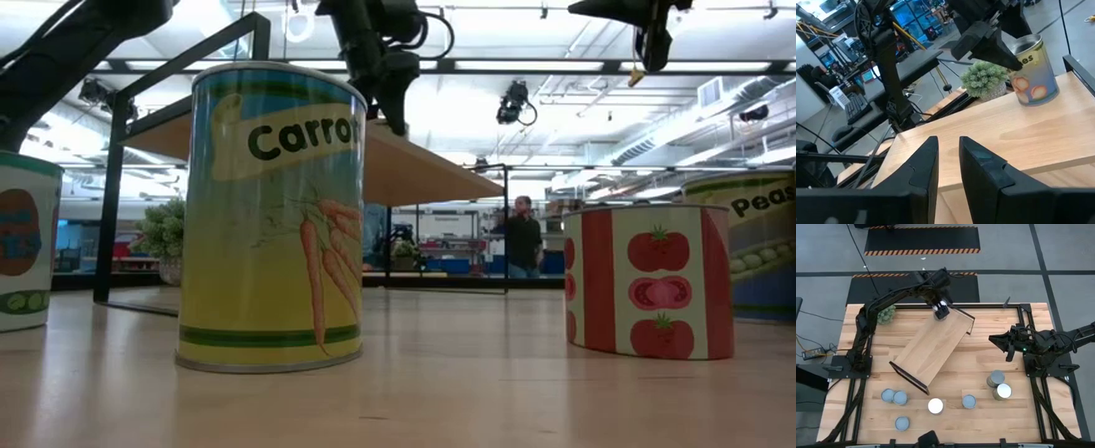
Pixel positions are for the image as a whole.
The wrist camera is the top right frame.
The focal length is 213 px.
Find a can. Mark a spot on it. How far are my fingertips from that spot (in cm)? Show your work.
Where the fingertips would meet: pixel (951, 143), depth ≈ 10.9 cm
Can: pixel (1030, 71), depth ≈ 32.1 cm
Ahead = object depth − fingertip depth = 32.1 − 10.9 = 21.2 cm
Right of the fingertips ≈ 14.1 cm
Down from the fingertips ≈ -7.4 cm
Straight-line distance = √(ahead² + right² + down²) = √(21.2² + 14.1² + (-7.4)²) = 26.5 cm
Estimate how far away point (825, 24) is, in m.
4.31
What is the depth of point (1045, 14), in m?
3.56
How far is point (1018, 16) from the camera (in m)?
0.35
